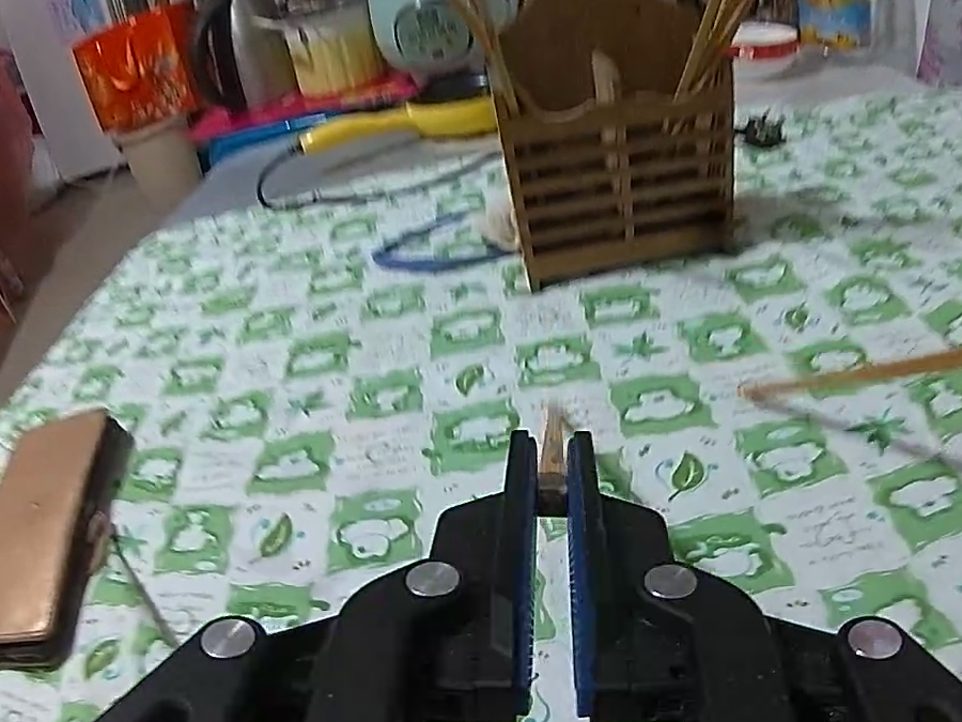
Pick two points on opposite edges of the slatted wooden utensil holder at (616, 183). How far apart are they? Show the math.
Physical size ≈ 14.4 cm
Opposite edges: (500, 136), (733, 92)
Size in the image = sqrt((733 - 500)^2 + (136 - 92)^2) = 237 px
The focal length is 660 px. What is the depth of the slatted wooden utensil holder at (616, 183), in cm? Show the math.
Depth = focal length * physical size / size in the image = 660 * 14.4 / 237 = 40.1 cm
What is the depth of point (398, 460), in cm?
30.5
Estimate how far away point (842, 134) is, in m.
0.592
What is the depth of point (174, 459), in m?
0.315
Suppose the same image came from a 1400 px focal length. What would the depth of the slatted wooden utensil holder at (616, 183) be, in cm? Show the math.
Depth = focal length * physical size / size in the image = 1400 * 14.4 / 237 = 85.1 cm
